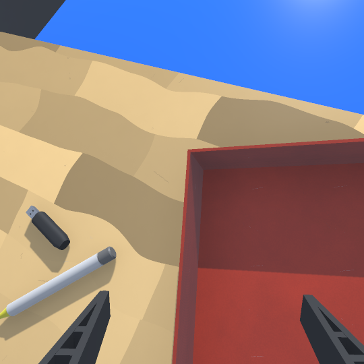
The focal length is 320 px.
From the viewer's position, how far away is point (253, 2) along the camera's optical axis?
29.2 centimetres

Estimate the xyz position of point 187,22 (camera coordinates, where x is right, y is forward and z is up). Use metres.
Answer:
(0.005, 0.309, 0.154)

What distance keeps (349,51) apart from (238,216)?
0.156 metres

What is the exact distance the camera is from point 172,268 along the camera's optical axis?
0.236m

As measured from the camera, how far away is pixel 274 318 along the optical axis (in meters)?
0.202

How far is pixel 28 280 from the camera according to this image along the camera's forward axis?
0.895 feet

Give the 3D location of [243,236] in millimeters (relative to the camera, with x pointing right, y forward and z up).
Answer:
(43, 225, -38)

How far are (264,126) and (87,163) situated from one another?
0.160 m

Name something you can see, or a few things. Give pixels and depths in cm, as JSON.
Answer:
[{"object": "plug", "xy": [48, 228], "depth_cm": 27.0}, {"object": "pen", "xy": [58, 282], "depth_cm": 25.1}]

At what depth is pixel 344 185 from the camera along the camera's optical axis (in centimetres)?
21.4

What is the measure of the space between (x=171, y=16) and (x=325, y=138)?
7.73 inches

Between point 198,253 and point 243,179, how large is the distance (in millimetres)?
64

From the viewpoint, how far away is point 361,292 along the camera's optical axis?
19.2cm

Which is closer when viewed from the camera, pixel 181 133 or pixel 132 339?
pixel 132 339

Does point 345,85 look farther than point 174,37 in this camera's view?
No

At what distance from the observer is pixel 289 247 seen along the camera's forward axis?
21.3cm

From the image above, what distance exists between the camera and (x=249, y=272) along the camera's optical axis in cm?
21.6

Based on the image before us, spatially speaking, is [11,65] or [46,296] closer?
[46,296]
